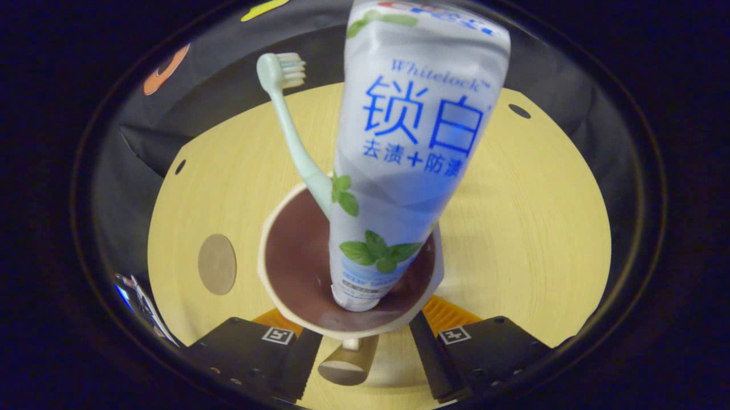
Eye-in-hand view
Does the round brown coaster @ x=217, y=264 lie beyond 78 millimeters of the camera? Yep
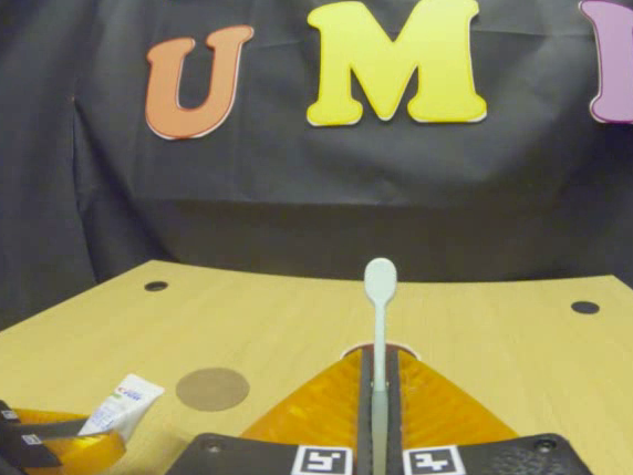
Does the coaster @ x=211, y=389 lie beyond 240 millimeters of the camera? Yep
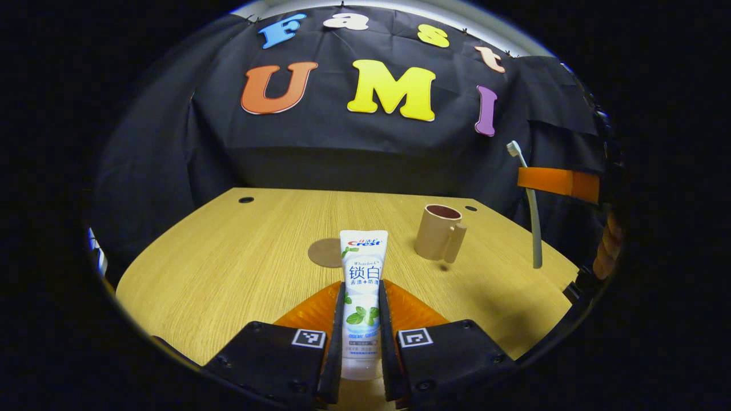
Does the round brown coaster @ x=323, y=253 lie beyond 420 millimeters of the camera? Nope
